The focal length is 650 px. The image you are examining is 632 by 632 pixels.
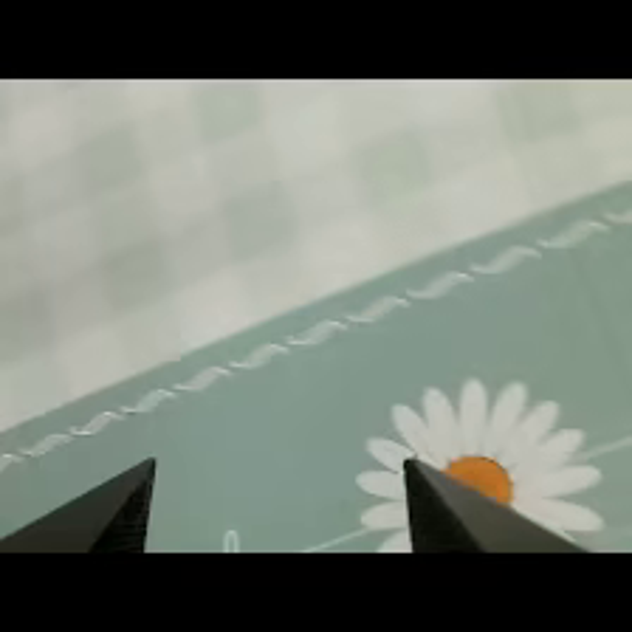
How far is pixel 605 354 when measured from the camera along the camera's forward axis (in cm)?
34.4

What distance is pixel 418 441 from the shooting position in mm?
360

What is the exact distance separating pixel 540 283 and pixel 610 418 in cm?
8.0

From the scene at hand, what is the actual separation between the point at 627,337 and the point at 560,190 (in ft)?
0.290

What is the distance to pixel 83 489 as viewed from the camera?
1.323 feet

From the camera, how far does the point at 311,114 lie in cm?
39.9

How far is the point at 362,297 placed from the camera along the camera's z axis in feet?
1.245

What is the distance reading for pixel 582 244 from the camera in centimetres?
35.4

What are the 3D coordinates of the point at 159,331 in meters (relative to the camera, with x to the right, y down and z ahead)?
(-0.072, -0.012, 0.406)

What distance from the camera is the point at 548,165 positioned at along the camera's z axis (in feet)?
1.190

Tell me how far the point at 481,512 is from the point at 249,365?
247 mm

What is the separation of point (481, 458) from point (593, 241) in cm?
13.3

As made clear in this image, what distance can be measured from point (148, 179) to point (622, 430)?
12.39 inches

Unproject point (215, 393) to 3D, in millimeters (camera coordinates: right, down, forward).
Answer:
(-36, 26, 392)

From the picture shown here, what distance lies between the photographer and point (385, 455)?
0.363 m

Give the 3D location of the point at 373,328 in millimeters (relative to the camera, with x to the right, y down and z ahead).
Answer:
(58, -13, 375)

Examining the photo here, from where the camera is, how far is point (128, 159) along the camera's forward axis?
0.425m

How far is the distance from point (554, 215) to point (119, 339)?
0.268 metres
